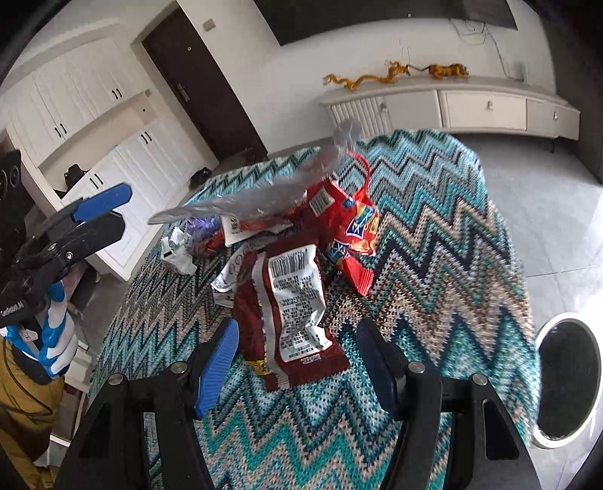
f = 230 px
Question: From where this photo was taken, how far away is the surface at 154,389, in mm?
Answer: Looks like 65 mm.

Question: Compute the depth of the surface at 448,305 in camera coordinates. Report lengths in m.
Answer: Somewhere near 0.151 m.

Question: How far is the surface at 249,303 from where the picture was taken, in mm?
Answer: Close to 193 mm.

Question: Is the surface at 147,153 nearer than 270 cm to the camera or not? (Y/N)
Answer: Y.

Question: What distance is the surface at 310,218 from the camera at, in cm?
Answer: Estimated at 19.1 cm.

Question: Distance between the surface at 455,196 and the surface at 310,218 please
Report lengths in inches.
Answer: I get 6.8 in.

